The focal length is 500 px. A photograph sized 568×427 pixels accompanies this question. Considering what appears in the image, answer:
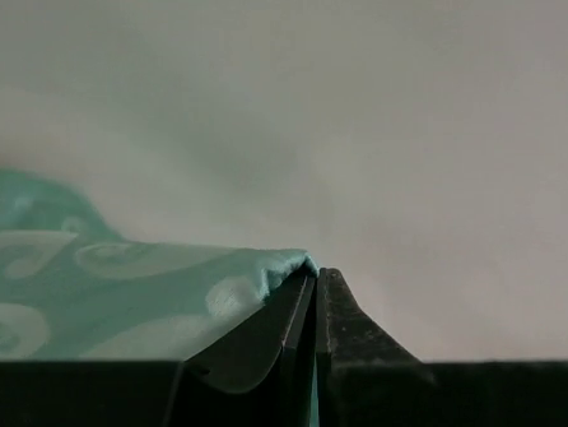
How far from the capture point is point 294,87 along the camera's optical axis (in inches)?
14.47

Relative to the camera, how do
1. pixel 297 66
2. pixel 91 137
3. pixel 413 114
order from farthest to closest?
1. pixel 91 137
2. pixel 413 114
3. pixel 297 66

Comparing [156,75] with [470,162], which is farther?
[470,162]

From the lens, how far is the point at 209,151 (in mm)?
422

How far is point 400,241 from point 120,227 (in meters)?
0.285

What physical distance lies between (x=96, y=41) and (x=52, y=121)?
3.53 inches

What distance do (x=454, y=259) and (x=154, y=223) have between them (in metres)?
0.325

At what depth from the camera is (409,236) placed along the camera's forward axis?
516mm

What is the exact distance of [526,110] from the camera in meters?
0.379

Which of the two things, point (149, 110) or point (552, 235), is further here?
point (552, 235)

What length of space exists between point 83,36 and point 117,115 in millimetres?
68

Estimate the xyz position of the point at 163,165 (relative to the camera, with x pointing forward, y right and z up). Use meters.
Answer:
(0.437, -0.101, 0.041)

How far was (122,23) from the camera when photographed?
33.2cm

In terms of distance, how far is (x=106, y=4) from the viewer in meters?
0.322

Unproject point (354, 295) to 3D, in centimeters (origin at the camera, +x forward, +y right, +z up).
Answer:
(61.6, 8.9, -10.2)

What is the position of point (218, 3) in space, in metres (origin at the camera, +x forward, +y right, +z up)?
(0.319, -0.040, 0.132)

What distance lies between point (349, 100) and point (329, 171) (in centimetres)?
8.0

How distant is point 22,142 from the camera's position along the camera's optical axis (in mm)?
420

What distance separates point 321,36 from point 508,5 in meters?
0.124

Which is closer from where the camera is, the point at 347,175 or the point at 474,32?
the point at 474,32

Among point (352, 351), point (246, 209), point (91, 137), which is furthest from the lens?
point (246, 209)

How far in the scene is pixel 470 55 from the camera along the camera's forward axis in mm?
342

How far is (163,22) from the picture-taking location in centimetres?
33.1
